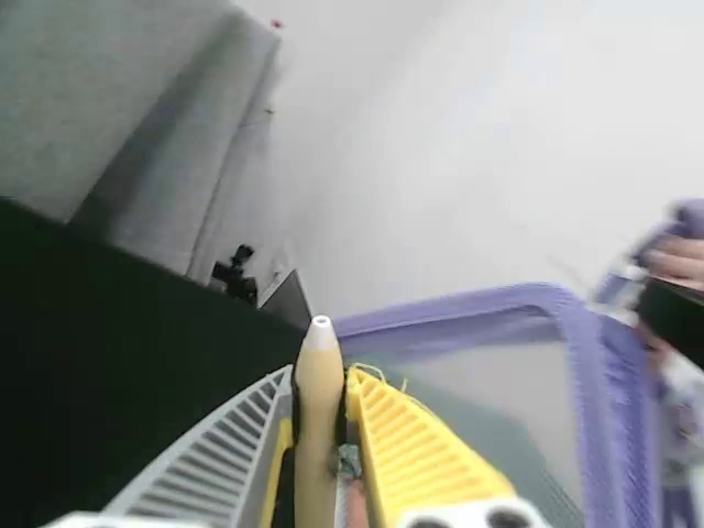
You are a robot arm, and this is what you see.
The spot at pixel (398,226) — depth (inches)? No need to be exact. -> 49 inches
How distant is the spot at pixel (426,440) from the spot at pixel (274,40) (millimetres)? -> 605 millimetres
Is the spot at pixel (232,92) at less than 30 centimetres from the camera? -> No
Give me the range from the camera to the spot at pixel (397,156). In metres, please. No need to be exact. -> 1.36 metres
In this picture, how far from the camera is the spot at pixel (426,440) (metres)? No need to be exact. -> 0.10 metres
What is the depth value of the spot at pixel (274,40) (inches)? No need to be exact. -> 24 inches
